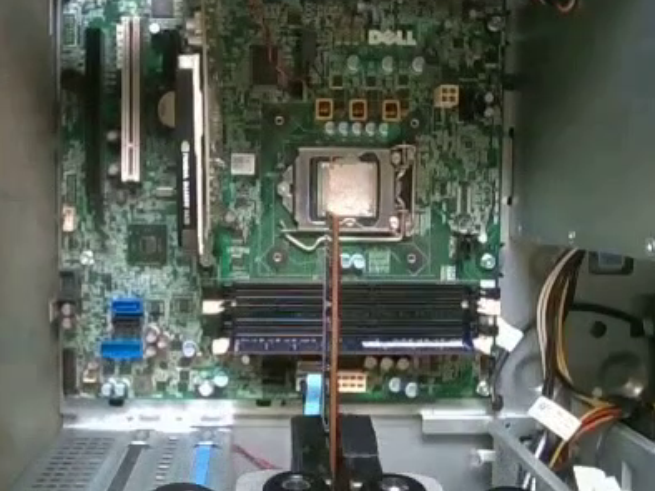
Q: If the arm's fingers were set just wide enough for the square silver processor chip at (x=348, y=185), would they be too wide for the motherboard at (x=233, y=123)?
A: No
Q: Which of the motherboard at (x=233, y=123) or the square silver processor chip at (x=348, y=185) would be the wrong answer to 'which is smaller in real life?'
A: The motherboard
